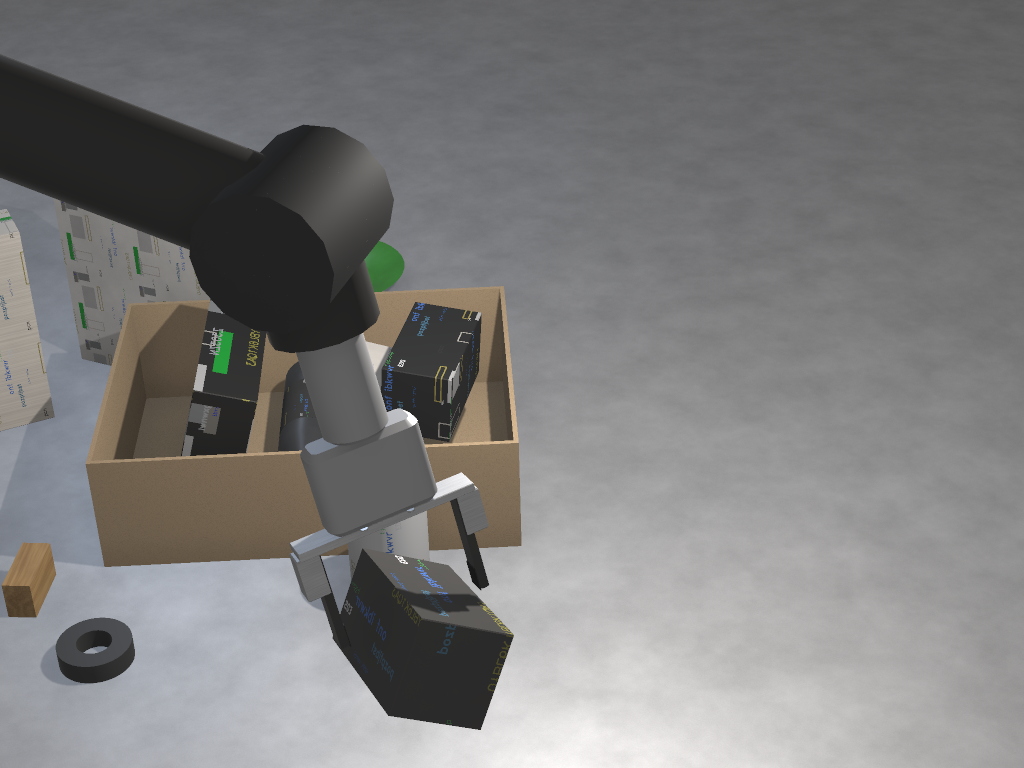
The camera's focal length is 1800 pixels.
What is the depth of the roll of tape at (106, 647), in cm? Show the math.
Physical span ≈ 6.7 cm
Endpoints: (57, 658), (133, 642)
Span in the image = √((133 − 57)² + (658 − 642)²) = 78 px
Depth = focal length × physical span / span in the image = 1800 × 6.7 / 78 = 154.6 cm
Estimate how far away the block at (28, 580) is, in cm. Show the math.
Physical span ≈ 7.5 cm
Endpoints: (12, 616), (45, 543)
Span in the image = √((45 − 12)² + (616 − 543)²) = 80 px
Depth = focal length × physical span / span in the image = 1800 × 7.5 / 80 = 168.8 cm
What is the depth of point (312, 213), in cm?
107.6
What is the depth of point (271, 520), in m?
1.708
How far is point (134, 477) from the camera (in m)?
1.674
